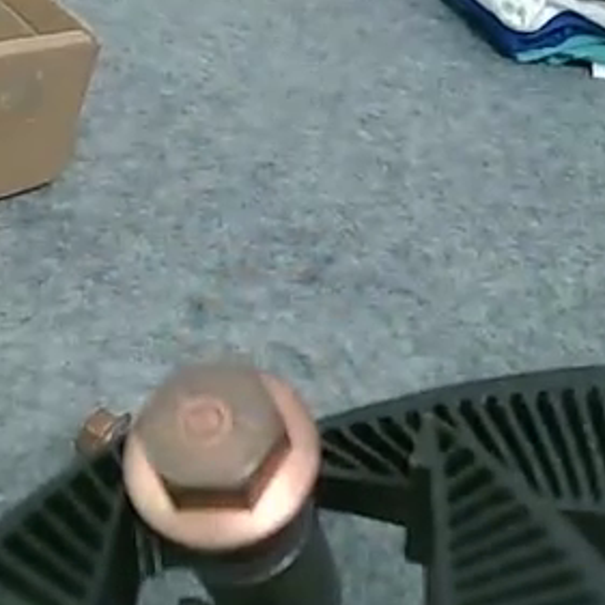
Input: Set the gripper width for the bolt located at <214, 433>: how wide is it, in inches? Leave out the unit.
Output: 0.6
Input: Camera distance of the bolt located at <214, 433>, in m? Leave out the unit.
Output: 0.105
